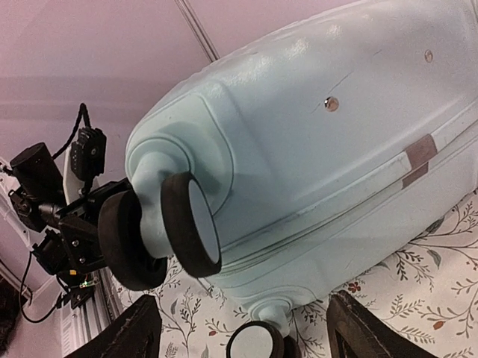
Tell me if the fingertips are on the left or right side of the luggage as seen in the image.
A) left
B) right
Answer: A
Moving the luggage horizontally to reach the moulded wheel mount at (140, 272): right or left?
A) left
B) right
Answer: A
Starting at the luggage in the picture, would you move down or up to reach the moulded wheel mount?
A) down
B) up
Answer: A
